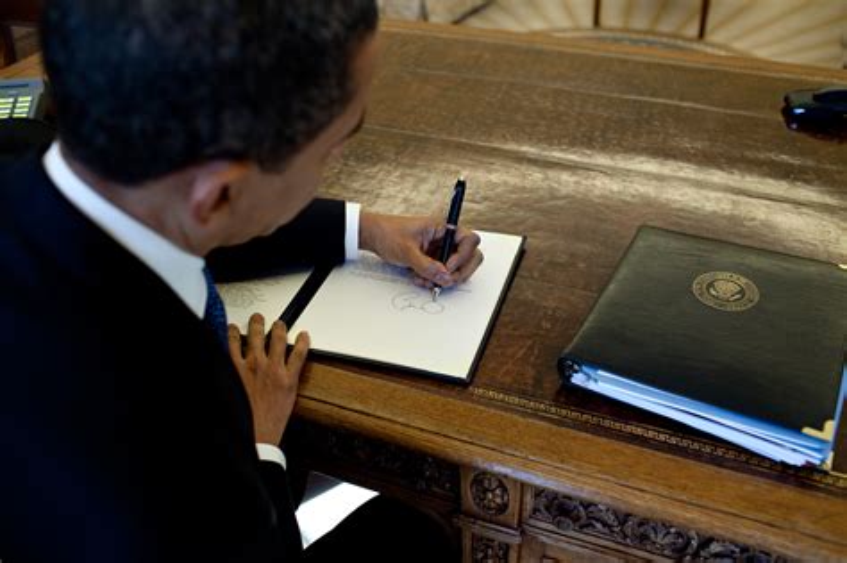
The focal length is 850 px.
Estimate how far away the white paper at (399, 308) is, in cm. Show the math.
Endpoints: (292, 333), (523, 238)
Real size ≈ 30.5 cm
Apparent size = sqrt((523 - 292)^2 + (333 - 238)^2) = 250 px
Depth = focal length * real size / apparent size = 850 * 30.5 / 250 = 103.7 cm
